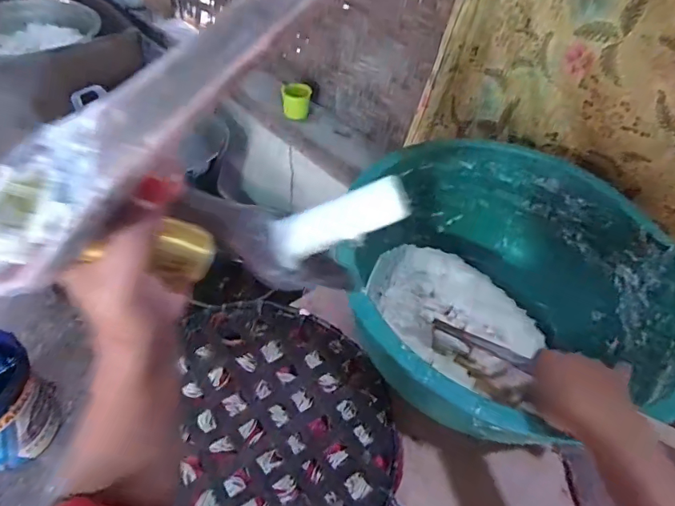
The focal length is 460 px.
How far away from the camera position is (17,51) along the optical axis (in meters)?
1.59

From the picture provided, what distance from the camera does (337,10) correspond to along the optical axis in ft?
3.62

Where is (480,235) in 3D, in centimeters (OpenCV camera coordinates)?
(25.2, -3.1, 84.4)

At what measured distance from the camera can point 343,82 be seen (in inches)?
48.05

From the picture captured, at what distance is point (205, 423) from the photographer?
0.57 metres

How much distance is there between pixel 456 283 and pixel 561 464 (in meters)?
0.28

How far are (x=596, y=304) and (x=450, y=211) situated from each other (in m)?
0.26

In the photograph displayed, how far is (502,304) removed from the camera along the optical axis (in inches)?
27.37

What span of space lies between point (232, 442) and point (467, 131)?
66.0 centimetres

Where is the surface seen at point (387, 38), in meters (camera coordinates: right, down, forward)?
(0.111, -0.478, 1.041)

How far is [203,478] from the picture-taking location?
54.1cm

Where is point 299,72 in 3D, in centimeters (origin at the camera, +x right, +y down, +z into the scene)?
(-11.4, -52.4, 133.7)

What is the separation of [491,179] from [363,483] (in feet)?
1.65

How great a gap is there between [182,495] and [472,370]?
1.265ft

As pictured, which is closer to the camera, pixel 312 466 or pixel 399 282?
pixel 312 466

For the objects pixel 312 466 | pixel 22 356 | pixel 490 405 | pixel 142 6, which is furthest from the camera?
pixel 142 6

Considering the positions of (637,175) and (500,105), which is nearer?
(637,175)

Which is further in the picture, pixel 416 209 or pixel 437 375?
pixel 416 209

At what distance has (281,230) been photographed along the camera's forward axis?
348 mm

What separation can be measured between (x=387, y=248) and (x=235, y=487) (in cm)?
43.1

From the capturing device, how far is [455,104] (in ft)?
2.91

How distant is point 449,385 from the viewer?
483 millimetres

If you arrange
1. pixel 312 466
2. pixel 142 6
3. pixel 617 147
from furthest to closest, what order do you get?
pixel 142 6, pixel 617 147, pixel 312 466
